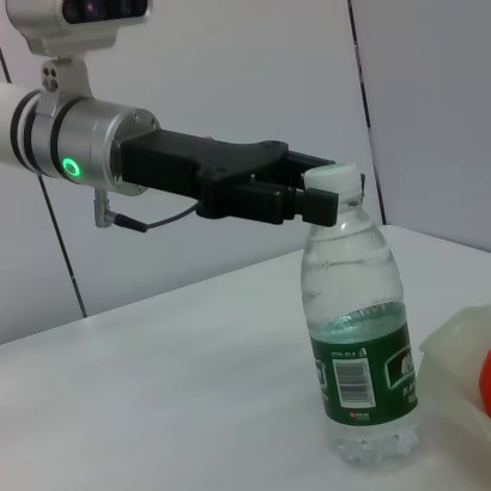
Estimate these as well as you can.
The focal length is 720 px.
1. Quick question, how long is the bottle near (351, 276), in cm?
It's about 18.4 centimetres long.
2. Determine whether the bottle near (351, 276) is narrower than 3 centimetres.
No
3. How far does the camera sit from the bottle near (351, 276), in cm?
The camera is 42.5 centimetres from the bottle near (351, 276).
